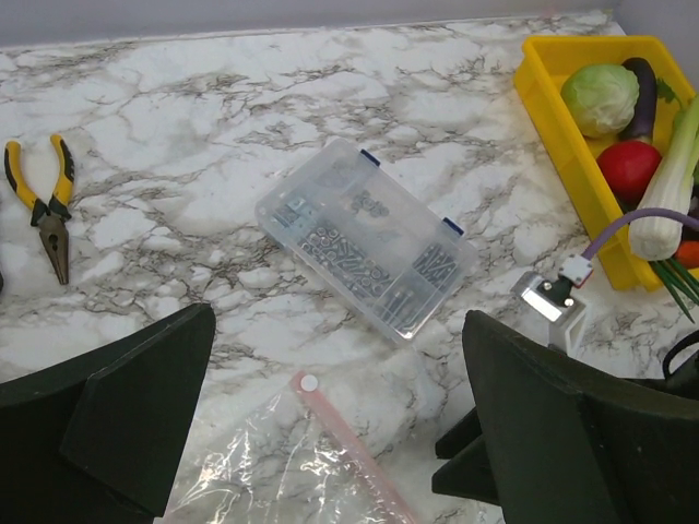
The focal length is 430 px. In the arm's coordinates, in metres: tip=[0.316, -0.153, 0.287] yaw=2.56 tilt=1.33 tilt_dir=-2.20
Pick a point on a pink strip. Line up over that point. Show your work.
Pink strip: at (391, 501)
Going straight down, the gripper lands at: (283, 413)
Gap right in the image ≈ 0.100 m
Gap up in the image ≈ -0.073 m
Image right, in the arm's axes = (cos(yaw), sin(yaw)) = (cos(2.56), sin(2.56)) = (-0.836, 0.549)
Image up, in the arm's axes = (-sin(yaw), cos(yaw)) = (-0.549, -0.836)
Move = gap right × image right + gap up × image up = 0.100 × (-0.836, 0.549) + (-0.073) × (-0.549, -0.836) = (-0.044, 0.116) m
Target = tip + move = (0.316, -0.153) + (-0.044, 0.116) = (0.272, -0.037) m
Length of the move = √((-0.044)² + 0.116²) = 0.124 m
Lined up before the move (within 0.02 m)? 0.124 ≥ 0.02, so no
